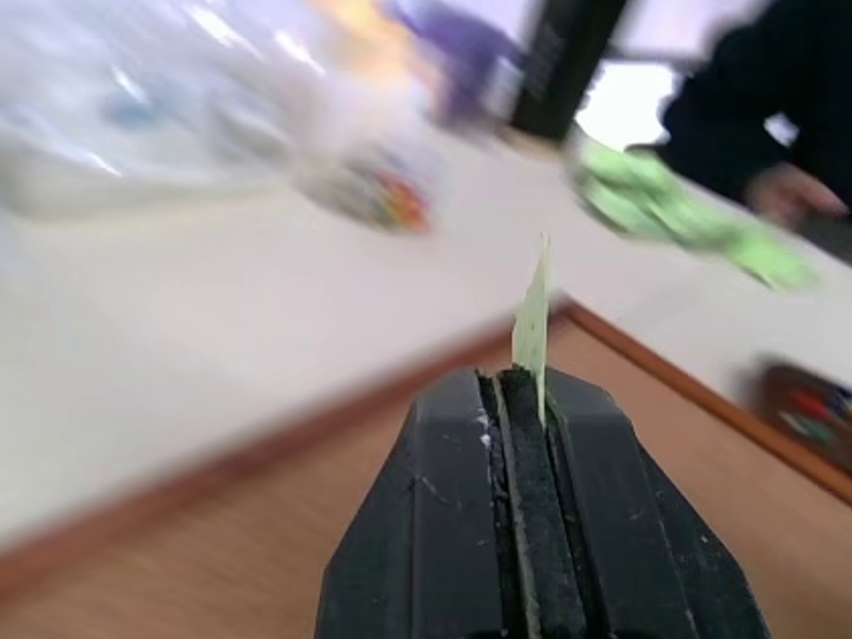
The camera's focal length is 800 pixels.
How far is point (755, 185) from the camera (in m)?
0.850
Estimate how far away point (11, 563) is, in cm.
22.1
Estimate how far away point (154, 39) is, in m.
0.413
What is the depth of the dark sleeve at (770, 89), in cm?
89.5
